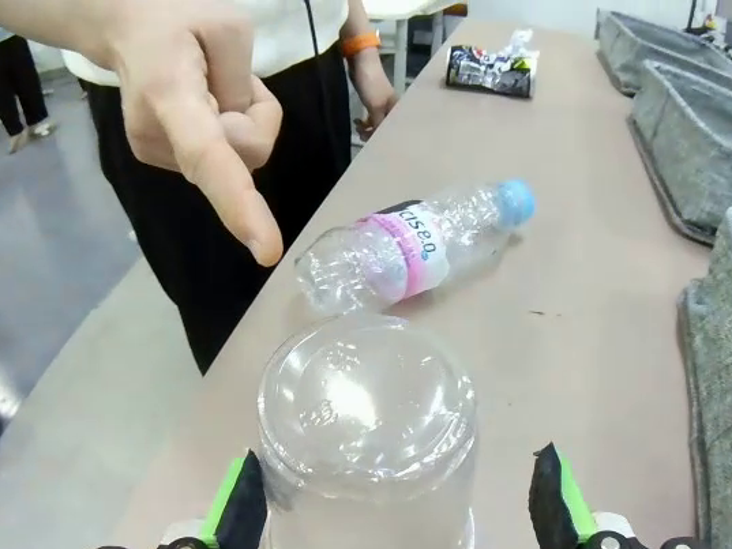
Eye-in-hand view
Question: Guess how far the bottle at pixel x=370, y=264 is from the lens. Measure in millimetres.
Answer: Roughly 262 millimetres.

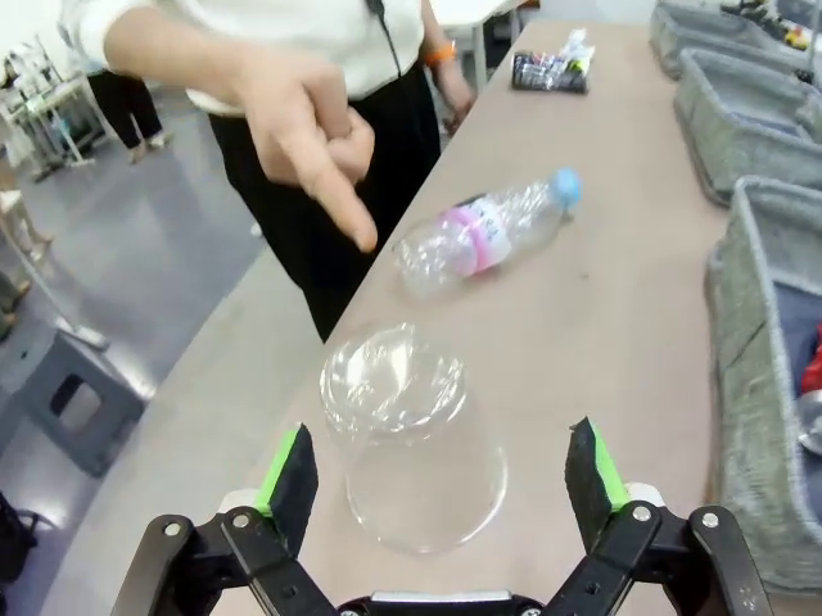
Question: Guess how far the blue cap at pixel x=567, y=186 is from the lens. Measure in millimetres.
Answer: Roughly 367 millimetres.

